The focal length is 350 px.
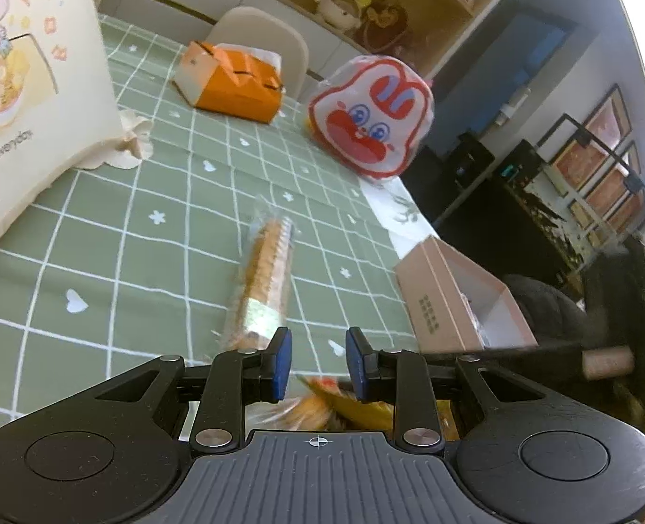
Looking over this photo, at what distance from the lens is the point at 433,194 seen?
7.841ft

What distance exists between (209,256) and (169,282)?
4.7 cm

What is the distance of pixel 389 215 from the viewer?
1.918 feet

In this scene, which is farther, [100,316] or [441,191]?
[441,191]

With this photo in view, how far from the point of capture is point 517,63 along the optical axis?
2.211m

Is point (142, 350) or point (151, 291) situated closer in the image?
point (142, 350)

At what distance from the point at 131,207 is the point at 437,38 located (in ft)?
5.282

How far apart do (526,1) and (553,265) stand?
238.5 centimetres

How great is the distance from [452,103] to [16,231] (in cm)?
314.7

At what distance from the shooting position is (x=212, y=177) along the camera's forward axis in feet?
1.109

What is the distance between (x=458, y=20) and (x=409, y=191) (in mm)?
1354

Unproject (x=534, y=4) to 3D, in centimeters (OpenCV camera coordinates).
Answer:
(187.4, -222.7, 204.2)

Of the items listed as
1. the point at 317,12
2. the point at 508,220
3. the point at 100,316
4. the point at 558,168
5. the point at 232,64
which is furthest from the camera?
the point at 558,168

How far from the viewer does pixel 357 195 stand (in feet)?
1.811

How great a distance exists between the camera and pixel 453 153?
2418 mm

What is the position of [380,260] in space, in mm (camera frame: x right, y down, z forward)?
(73, -2, 442)

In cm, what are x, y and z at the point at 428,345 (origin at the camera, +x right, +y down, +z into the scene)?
(11.1, 8.7, 35.3)

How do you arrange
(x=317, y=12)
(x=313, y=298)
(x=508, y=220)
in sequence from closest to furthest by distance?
(x=313, y=298)
(x=317, y=12)
(x=508, y=220)

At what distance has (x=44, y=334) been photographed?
0.142 m

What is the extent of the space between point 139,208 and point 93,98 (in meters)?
0.098

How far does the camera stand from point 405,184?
250.0 centimetres

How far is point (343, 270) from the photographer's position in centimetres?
37.3

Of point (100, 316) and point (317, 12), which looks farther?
point (317, 12)
